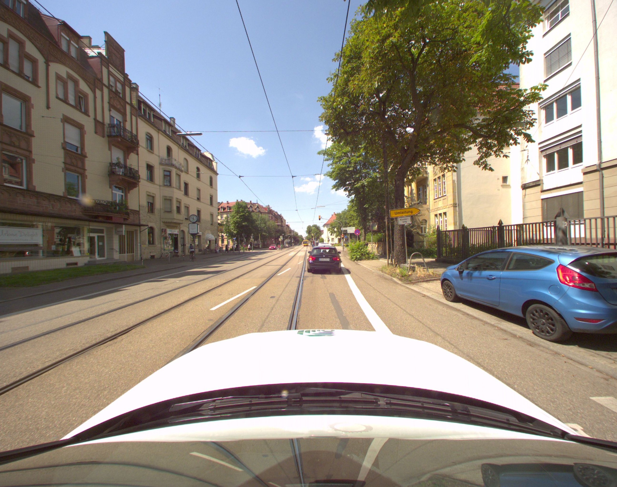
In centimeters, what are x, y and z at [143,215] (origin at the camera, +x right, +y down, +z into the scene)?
(-1801, -280, 2449)

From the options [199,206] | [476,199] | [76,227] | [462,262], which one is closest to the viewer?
[462,262]

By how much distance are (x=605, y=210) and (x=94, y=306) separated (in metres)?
21.0

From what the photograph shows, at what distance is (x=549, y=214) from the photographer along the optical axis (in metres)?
14.0

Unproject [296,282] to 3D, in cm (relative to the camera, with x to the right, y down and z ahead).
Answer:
(-66, 158, 920)

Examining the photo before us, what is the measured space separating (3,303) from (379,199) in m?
22.7

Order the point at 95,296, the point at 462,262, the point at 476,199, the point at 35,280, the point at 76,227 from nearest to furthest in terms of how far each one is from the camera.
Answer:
1. the point at 462,262
2. the point at 95,296
3. the point at 35,280
4. the point at 76,227
5. the point at 476,199

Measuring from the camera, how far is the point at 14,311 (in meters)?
6.04

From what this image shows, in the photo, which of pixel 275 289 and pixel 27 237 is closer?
pixel 275 289

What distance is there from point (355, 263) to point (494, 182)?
1683 centimetres

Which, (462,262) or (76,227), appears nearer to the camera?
(462,262)

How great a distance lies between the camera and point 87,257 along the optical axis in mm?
18099

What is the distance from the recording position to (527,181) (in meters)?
15.1

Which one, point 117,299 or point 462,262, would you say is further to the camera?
point 117,299

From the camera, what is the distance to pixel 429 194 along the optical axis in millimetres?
27297

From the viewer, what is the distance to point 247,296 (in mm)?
6893

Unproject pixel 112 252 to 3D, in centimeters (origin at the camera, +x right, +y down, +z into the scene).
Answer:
(-1786, 94, 2057)

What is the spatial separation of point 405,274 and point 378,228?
611 inches

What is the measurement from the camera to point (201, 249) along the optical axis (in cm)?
3770

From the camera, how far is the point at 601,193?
11328 mm

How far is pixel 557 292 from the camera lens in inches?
139

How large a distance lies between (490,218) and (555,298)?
24.1 meters

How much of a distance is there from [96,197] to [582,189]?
32.8 meters
